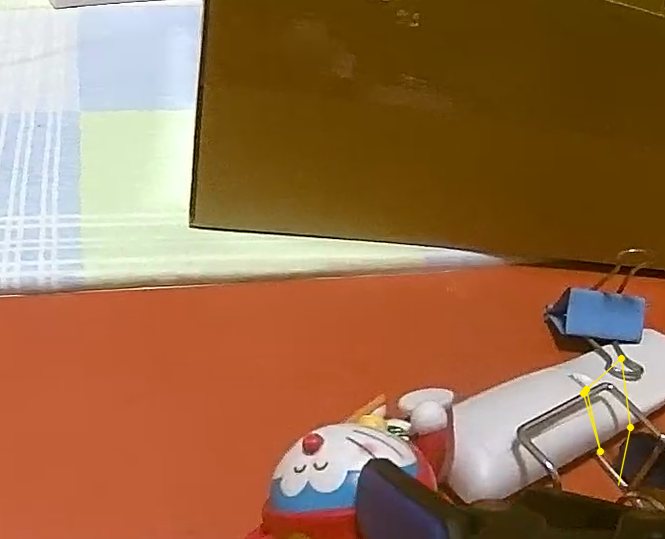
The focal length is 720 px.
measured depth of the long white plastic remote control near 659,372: 28.2 cm.
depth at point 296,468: 17.9 cm.
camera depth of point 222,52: 25.7 cm.
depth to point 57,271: 27.1 cm.
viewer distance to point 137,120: 37.3 cm.
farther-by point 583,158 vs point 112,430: 8.6 cm.
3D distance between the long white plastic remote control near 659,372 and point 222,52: 21.9 cm.
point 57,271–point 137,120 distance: 13.1 cm.
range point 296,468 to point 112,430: 7.5 cm.
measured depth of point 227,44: 25.5 cm.
